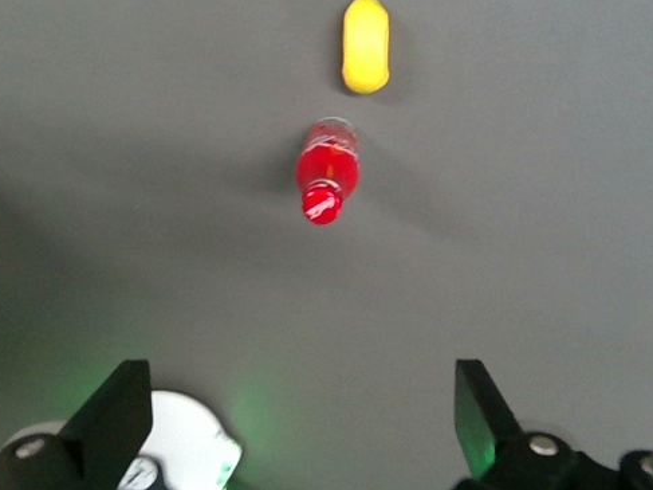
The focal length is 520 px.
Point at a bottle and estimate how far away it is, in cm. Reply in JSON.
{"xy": [327, 165], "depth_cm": 39.0}
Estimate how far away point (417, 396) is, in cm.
62.0
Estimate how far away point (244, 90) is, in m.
0.509
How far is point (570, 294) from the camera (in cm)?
57.2
